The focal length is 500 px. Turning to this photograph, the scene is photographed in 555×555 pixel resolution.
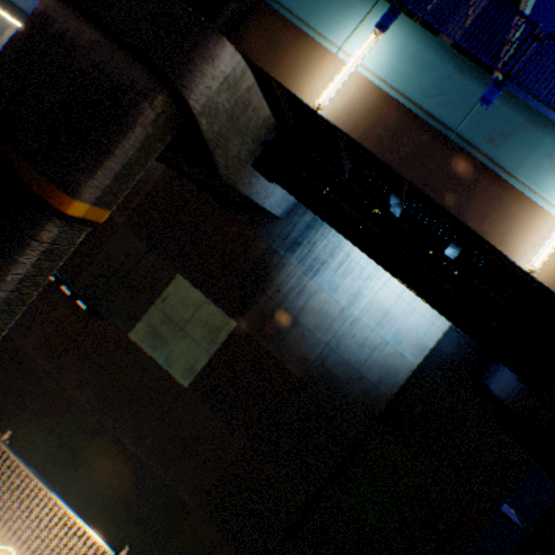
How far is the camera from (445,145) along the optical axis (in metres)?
9.03

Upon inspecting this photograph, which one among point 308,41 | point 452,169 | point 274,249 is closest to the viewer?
point 452,169

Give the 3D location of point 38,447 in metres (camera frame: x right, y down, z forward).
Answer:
(-8.68, 6.28, 20.93)

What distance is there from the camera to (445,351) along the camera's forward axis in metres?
19.2

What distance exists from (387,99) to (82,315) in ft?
50.9

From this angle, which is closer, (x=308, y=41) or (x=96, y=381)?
(x=308, y=41)

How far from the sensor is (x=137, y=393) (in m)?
20.0

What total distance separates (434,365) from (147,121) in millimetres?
14238

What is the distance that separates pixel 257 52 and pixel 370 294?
10130 mm

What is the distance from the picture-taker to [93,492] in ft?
66.5

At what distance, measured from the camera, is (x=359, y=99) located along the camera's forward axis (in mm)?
9501

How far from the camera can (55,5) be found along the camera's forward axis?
10.4 m

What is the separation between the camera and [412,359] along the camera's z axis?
17458 millimetres

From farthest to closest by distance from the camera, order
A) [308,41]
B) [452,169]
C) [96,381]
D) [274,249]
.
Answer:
[96,381] → [274,249] → [308,41] → [452,169]

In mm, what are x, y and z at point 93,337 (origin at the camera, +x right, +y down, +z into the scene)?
(-6742, 2196, 20602)

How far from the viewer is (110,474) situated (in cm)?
2014

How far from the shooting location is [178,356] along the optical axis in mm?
19703

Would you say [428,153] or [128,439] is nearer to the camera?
[428,153]

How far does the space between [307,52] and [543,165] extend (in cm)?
507

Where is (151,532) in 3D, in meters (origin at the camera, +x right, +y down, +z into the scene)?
(-4.32, 9.12, 19.62)

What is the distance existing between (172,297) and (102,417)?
5.09 meters

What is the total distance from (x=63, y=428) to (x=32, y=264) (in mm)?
11878

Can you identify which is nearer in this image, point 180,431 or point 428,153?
point 428,153
